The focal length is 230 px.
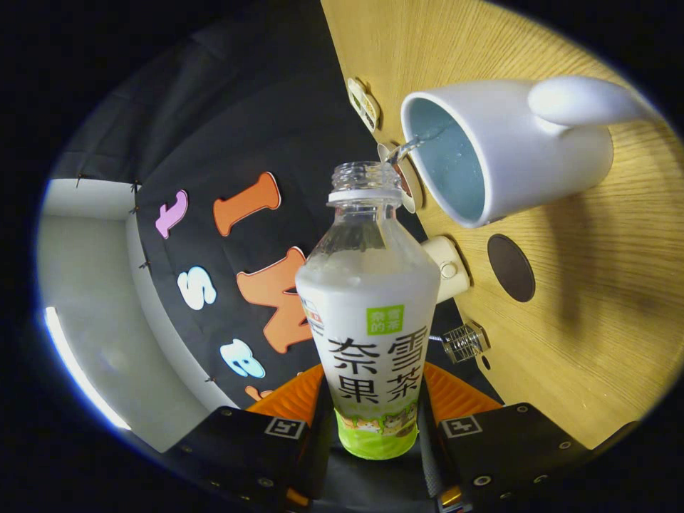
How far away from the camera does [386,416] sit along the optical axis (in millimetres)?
90

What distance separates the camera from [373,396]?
0.086 meters

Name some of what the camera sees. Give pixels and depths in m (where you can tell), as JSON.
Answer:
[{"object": "wooden table", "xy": [611, 285]}, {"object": "dark round coaster", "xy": [511, 267], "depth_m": 0.210}, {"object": "white mug", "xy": [519, 153]}, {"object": "clear plastic bottle", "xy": [369, 313]}]

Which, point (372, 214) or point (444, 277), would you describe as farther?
point (444, 277)

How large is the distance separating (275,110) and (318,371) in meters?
0.929

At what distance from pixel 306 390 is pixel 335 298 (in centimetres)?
7.0

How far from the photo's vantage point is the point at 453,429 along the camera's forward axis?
0.053m

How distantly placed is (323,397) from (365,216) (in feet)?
0.323

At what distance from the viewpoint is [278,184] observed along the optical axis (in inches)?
27.73

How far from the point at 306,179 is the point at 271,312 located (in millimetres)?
512

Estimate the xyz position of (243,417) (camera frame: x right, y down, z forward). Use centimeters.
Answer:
(-4.4, 7.3, 6.6)

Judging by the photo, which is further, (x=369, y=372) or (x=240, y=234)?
(x=240, y=234)

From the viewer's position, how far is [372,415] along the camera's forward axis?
0.090 meters

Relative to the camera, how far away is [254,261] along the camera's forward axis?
75.4 cm

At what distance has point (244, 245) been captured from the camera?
75.6 cm

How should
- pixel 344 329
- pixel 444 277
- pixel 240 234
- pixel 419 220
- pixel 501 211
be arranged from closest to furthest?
pixel 501 211 < pixel 344 329 < pixel 444 277 < pixel 419 220 < pixel 240 234

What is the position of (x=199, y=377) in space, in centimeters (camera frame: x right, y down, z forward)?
(-90.4, 81.0, 102.9)

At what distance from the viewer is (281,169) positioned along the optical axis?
0.697m
